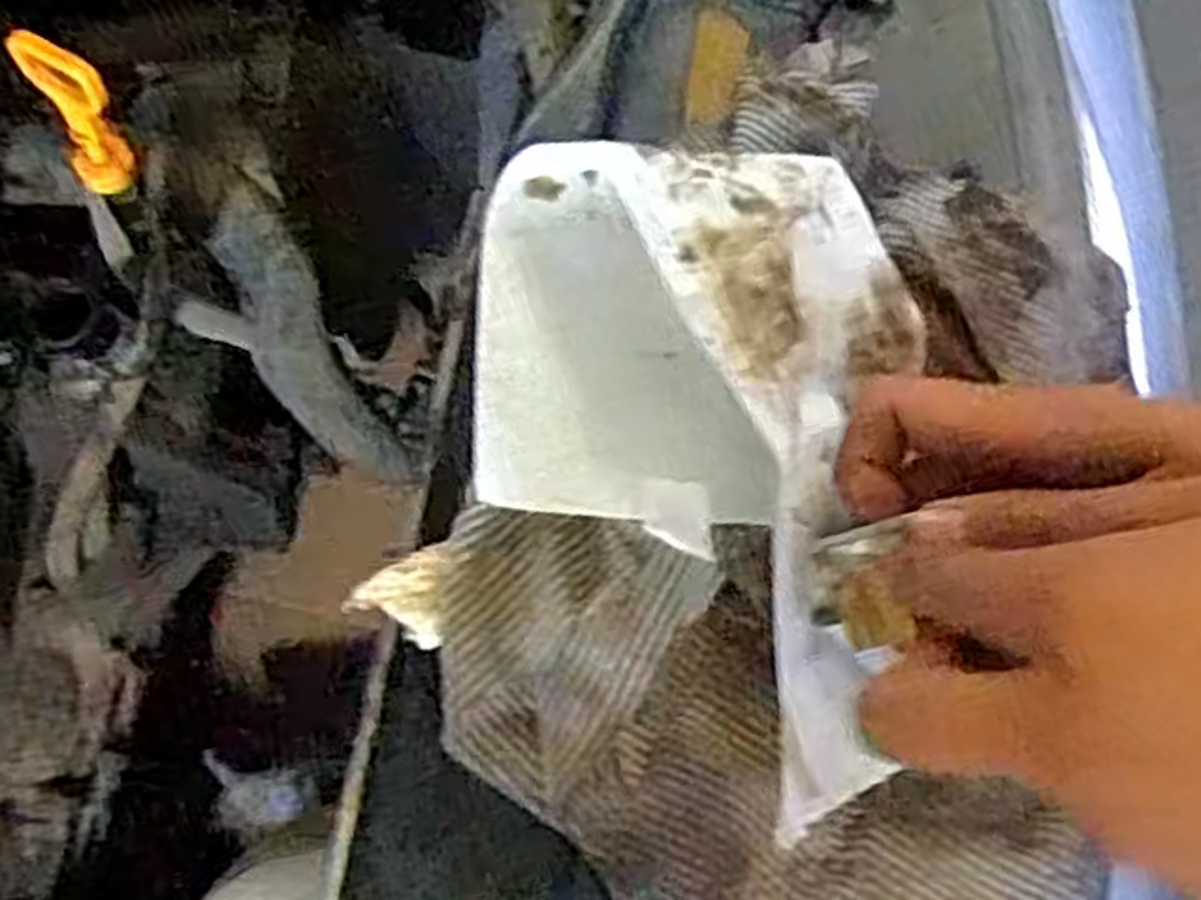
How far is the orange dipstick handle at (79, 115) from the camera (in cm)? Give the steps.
Endpoints: (26, 30), (121, 195)
Real span ~ 6.8 cm
Span in pixels = sqrt((121 - 26)**2 + (195 - 30)**2) = 190 px
Focal length ~ 1250 px
Depth = focal length * real span / span in pixels = 1250 * 6.8 / 190 = 44.7 cm
